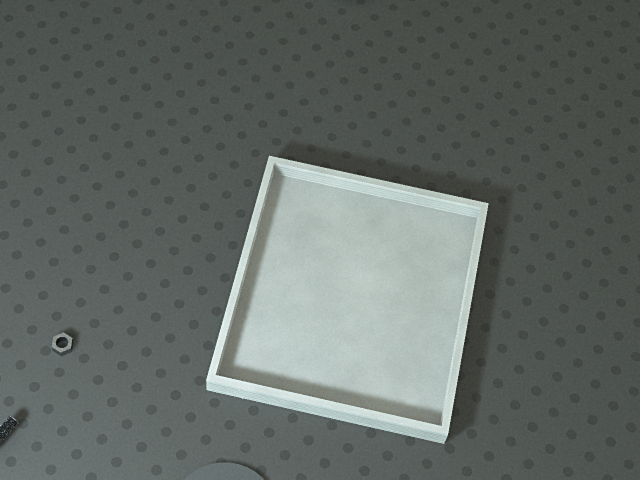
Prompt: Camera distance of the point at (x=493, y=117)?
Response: It's about 48.1in away.

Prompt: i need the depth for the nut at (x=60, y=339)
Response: Somewhere near 42.5in.

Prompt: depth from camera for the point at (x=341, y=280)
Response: 44.3in or so.

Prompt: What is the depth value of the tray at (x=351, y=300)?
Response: 44.0in.

